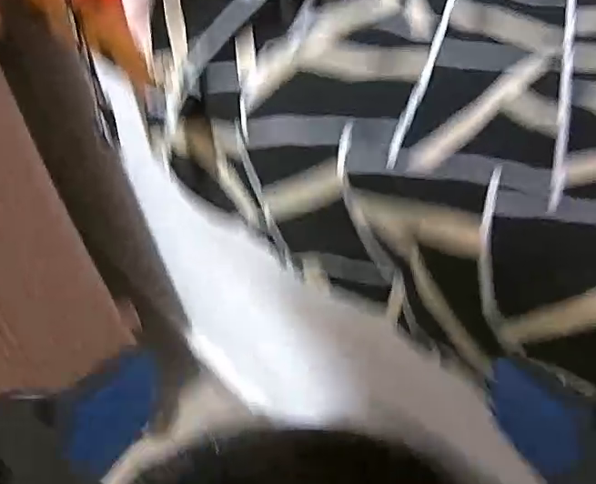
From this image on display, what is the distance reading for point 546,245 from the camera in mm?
234

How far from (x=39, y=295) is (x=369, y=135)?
1.736 feet

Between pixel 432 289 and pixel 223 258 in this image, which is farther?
pixel 223 258

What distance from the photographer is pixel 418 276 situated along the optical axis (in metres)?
0.283

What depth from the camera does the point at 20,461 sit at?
7.2 cm

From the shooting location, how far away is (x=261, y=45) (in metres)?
0.350

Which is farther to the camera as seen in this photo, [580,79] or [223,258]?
[223,258]

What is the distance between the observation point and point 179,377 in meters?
1.000

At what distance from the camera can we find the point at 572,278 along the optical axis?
22.5cm

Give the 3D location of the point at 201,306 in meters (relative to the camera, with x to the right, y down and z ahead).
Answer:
(-0.119, 0.079, 0.830)

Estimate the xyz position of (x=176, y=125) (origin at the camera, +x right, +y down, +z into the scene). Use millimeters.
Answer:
(-62, -59, 338)

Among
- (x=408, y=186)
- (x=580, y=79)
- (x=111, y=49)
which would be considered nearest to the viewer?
(x=408, y=186)

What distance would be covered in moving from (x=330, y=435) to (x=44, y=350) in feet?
1.340

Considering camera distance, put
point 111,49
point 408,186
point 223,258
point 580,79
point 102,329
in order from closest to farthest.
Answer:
point 408,186 < point 580,79 < point 111,49 < point 223,258 < point 102,329

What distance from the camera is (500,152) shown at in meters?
0.269

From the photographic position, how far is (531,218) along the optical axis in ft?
0.796

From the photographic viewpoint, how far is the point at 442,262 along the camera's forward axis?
260 mm

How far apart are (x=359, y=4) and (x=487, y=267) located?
0.192 m

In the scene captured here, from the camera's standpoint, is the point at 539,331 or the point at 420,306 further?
the point at 420,306

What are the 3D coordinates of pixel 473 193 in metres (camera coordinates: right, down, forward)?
(0.068, -0.019, 0.256)

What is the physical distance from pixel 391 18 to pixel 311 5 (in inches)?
1.90

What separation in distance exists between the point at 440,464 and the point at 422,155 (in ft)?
0.886

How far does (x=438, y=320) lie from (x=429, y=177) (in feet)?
0.214
